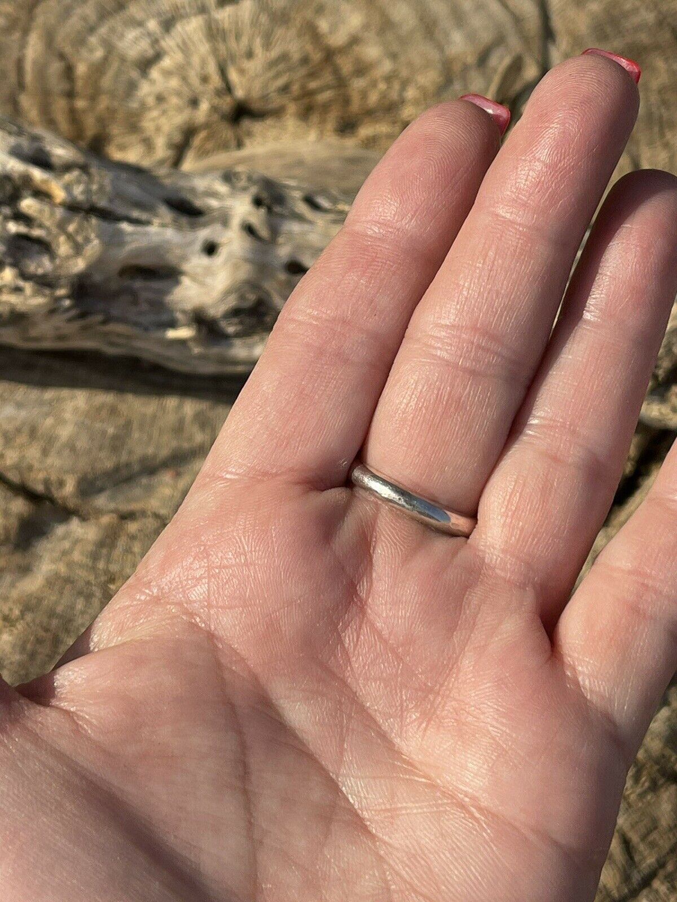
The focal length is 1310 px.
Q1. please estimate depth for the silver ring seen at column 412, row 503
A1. roughly 19.4cm

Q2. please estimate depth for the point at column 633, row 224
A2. roughly 19.5cm

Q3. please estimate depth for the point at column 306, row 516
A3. roughly 18.8cm

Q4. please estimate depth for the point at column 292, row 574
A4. roughly 18.4cm

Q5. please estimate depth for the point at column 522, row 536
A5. roughly 19.1cm

